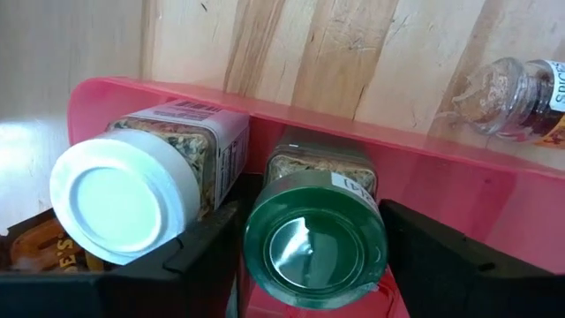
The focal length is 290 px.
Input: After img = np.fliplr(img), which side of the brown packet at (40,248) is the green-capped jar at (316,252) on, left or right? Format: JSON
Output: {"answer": "left"}
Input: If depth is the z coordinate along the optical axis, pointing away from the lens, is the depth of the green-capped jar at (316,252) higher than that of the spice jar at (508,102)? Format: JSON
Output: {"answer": "no"}
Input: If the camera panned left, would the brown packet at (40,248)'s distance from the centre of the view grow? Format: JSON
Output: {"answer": "no"}
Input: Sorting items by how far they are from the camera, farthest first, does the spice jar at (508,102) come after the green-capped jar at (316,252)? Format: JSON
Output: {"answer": "no"}
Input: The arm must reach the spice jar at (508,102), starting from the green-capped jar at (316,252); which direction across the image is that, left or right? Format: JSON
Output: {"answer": "right"}
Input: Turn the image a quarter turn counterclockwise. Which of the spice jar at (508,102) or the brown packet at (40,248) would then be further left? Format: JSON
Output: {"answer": "the spice jar"}
